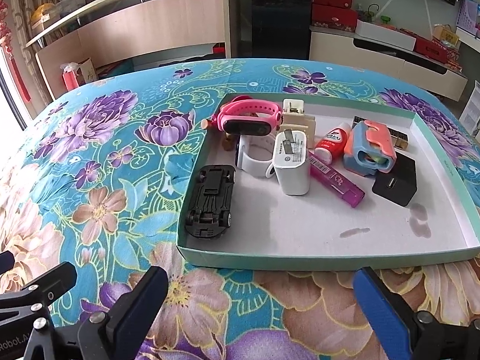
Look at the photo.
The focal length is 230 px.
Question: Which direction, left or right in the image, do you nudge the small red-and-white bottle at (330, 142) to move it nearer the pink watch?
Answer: left

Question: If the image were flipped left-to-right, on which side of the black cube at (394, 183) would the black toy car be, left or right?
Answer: right

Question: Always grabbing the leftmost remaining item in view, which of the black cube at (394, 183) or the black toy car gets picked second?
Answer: the black cube

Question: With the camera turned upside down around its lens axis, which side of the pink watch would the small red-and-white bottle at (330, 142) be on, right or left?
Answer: left

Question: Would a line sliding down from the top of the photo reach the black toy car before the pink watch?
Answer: no

